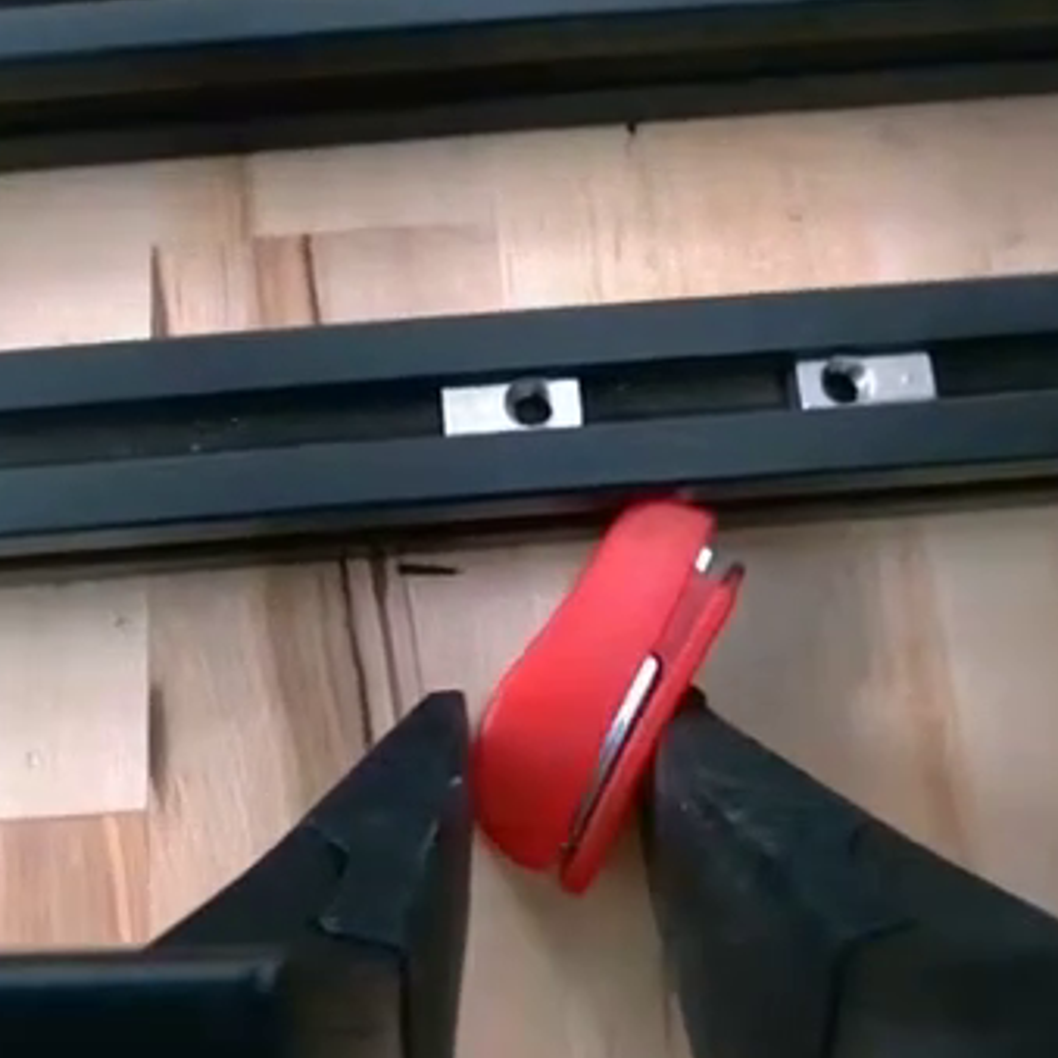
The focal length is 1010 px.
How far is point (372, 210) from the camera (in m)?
0.128
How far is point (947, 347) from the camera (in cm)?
10.4
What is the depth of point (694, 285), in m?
0.125
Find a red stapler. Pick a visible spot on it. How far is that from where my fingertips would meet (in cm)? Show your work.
Where the fingertips would meet: at (566, 727), depth: about 10.9 cm
Red stapler: at (603, 669), depth: about 10.0 cm
Forward = object depth - fingertip depth = 10.0 - 10.9 = -0.9 cm
Right of the fingertips: about 0.3 cm
Down from the fingertips: about -0.7 cm
Distance = sqrt(forward^2 + right^2 + down^2) = sqrt((-0.9)^2 + 0.3^2 + (-0.7)^2) = 1.2 cm
